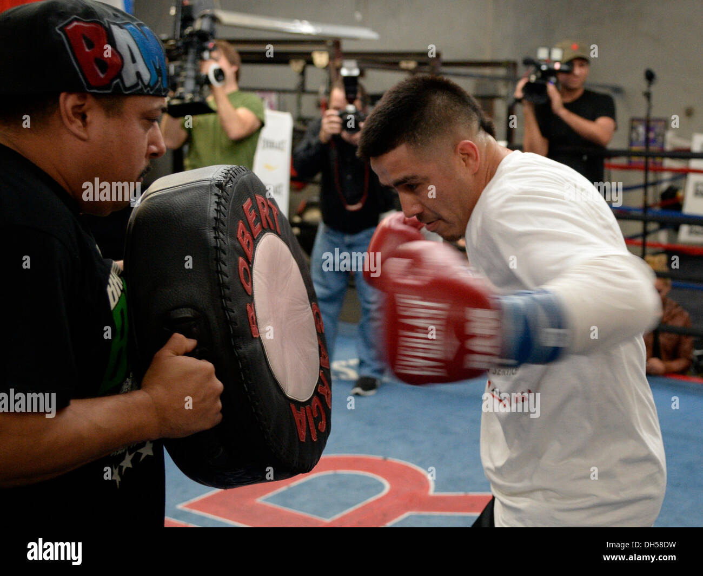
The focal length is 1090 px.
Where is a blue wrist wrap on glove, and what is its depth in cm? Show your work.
Pixel: (532, 327)
Edge pixels: (528, 290), (536, 363)
Size in pixels = sqrt((536 - 528)**2 + (363 - 290)**2) = 73 px
Physical size ~ 9.2 cm
Distance from the camera = focal length * physical size / size in pixels = 1090 * 9.2 / 73 = 137.4 cm
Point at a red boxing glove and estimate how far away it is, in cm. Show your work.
Pixel: (436, 315)
Edge pixels: (408, 243), (462, 379)
Size in pixels = sqrt((462 - 408)**2 + (379 - 243)**2) = 146 px
Physical size ~ 18.6 cm
Distance from the camera = focal length * physical size / size in pixels = 1090 * 18.6 / 146 = 138.9 cm
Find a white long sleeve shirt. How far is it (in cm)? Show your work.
Pixel: (595, 371)
Edge pixels: (542, 157), (592, 523)
Size in pixels = sqrt((592 - 542)**2 + (523 - 157)**2) = 369 px
Physical size ~ 57.0 cm
Distance from the camera = focal length * physical size / size in pixels = 1090 * 57.0 / 369 = 168.4 cm
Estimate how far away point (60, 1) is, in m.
1.420
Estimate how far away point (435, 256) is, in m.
1.451
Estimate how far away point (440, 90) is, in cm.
191.1
